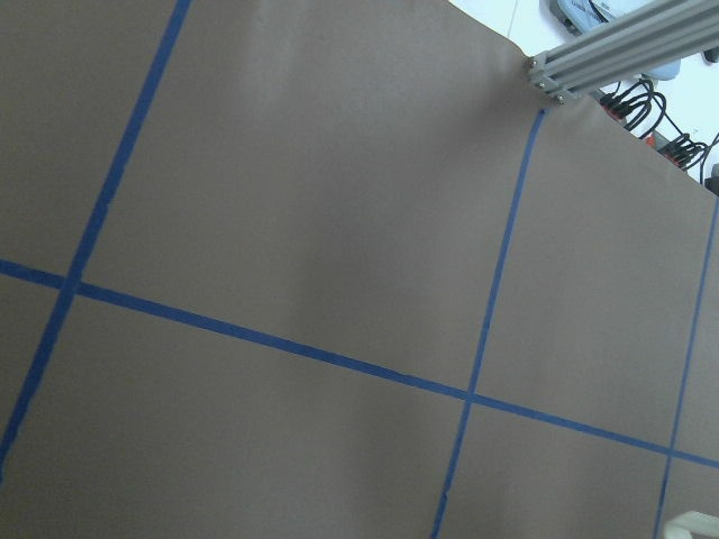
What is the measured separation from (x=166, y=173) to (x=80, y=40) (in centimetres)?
11.3

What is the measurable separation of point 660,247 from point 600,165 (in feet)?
0.542

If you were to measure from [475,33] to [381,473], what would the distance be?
47.8 cm

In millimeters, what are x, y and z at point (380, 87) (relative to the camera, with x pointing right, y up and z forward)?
(20, 184, 518)

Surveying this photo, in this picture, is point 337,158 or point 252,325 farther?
point 337,158

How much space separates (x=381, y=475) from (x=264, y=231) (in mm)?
262

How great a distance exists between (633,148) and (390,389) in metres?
0.486

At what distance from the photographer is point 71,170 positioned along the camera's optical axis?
1.272 ft

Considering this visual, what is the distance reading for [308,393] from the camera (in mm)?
476

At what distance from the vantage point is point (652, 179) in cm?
73.1

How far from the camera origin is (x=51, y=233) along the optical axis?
1.250ft

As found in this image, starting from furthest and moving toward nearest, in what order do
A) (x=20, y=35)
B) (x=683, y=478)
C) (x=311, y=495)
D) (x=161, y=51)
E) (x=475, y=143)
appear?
(x=683, y=478) → (x=475, y=143) → (x=311, y=495) → (x=161, y=51) → (x=20, y=35)

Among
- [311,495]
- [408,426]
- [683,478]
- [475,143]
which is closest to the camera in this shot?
[311,495]

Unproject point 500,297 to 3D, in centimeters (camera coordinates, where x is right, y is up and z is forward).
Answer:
(15.9, -2.8, 59.1)

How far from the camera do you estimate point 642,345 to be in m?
0.716

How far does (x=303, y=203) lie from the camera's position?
477 millimetres

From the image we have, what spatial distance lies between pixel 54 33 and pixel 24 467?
317 millimetres

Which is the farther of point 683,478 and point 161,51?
point 683,478

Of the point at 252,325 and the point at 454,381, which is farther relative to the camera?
the point at 454,381

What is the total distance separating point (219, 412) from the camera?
438 mm

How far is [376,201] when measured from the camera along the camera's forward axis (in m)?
0.515

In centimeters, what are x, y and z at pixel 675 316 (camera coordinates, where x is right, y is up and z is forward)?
(45.7, -6.3, 75.5)

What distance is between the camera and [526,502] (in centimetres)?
60.6
